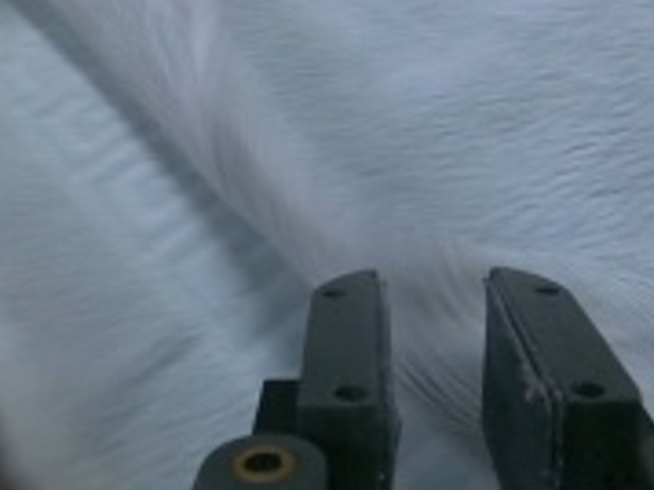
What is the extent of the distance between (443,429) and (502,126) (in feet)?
0.29

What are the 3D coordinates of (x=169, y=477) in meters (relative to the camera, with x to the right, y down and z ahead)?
(-0.034, 0.051, 0.172)

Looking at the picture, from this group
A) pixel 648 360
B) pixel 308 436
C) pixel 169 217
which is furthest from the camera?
pixel 169 217

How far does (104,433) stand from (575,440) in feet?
0.44

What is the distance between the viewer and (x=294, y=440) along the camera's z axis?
0.233ft

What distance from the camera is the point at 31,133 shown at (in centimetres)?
26.4

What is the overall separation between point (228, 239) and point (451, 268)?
62mm

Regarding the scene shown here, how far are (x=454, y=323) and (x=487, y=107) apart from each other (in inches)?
2.96

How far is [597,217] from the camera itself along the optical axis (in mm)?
184

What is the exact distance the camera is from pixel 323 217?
0.19 m

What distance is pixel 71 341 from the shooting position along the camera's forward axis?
0.20 meters

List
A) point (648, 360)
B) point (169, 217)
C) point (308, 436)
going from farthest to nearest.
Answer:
point (169, 217)
point (648, 360)
point (308, 436)

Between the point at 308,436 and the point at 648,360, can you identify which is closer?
the point at 308,436

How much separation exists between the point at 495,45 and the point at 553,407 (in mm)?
176

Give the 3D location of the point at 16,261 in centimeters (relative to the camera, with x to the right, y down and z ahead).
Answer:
(-8.7, 0.5, 22.7)

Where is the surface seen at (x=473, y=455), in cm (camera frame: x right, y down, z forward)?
(2.9, 4.2, 15.5)

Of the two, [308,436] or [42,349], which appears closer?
[308,436]

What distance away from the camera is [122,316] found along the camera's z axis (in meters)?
0.20

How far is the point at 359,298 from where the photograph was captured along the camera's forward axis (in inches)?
3.80

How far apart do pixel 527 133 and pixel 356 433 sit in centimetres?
14.9

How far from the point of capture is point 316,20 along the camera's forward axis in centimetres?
26.4

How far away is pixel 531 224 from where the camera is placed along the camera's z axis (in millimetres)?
187
